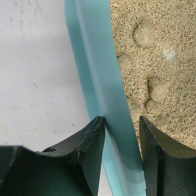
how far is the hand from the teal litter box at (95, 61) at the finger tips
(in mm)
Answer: 61 millimeters
